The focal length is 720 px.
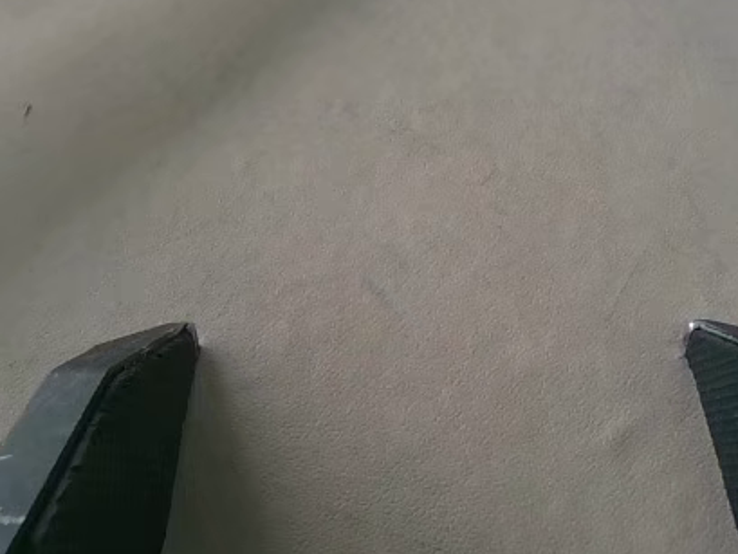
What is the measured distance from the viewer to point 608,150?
0.129 metres

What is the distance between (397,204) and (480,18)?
5.2 cm

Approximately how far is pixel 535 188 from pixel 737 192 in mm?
36

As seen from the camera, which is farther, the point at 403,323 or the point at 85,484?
the point at 403,323

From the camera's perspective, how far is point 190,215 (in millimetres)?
117

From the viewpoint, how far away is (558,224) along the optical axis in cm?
11.9

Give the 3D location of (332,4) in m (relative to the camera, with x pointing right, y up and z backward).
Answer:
(-0.007, 0.055, -0.146)

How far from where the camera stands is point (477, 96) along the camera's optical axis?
0.135 m

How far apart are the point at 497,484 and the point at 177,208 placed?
0.067 m

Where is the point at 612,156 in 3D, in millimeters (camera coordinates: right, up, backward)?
(44, 22, -128)

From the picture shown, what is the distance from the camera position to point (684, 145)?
13.0cm

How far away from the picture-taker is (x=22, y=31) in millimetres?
135

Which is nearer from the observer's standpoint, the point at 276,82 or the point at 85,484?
the point at 85,484

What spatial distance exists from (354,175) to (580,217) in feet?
0.128

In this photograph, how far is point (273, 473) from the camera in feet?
0.311

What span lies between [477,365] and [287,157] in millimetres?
49

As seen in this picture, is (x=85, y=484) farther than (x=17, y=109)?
No

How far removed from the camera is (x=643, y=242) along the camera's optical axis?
11.8cm

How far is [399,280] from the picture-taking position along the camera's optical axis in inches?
4.43

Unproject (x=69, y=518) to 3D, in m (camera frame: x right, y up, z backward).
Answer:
(-0.026, -0.021, -0.062)

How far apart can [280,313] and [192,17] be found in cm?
6.7
